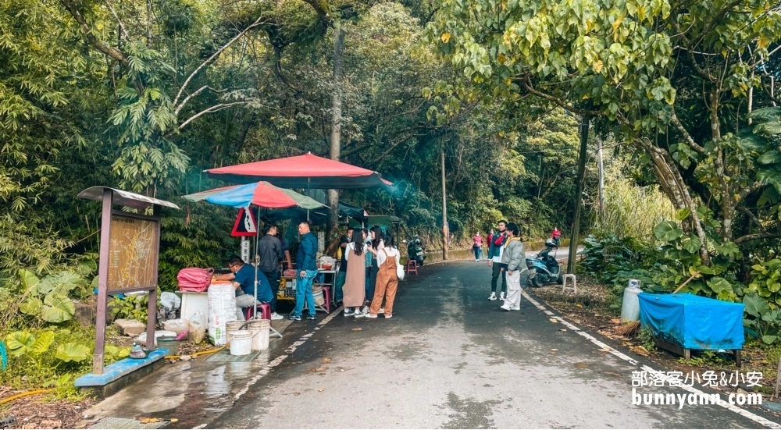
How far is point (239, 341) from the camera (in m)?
7.51
